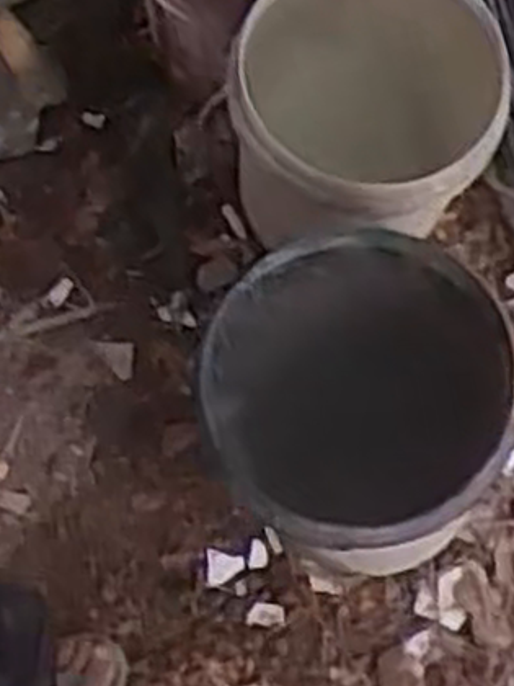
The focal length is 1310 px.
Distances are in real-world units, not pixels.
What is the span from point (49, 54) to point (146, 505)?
0.652 meters

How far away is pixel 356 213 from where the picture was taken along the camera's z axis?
1.401m

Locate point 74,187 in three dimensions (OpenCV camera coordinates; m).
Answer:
(-0.245, -0.209, 1.751)

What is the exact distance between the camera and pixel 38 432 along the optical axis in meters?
1.602

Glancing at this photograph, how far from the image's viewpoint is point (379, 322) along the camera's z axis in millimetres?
1337

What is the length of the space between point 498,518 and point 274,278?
1.402 ft

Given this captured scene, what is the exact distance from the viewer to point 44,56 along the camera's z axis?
1.780 m

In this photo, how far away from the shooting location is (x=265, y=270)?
131.7cm

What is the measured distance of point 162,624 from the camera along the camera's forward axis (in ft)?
5.063

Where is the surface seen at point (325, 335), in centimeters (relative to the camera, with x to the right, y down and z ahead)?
(7.1, -0.8, 136.1)

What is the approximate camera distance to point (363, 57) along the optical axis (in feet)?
5.518

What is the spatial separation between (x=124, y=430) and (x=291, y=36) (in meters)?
0.549

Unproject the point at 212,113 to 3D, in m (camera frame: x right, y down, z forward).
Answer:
(-0.056, -0.292, 1.664)

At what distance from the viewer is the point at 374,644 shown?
150.8cm

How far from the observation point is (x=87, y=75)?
1.832 m
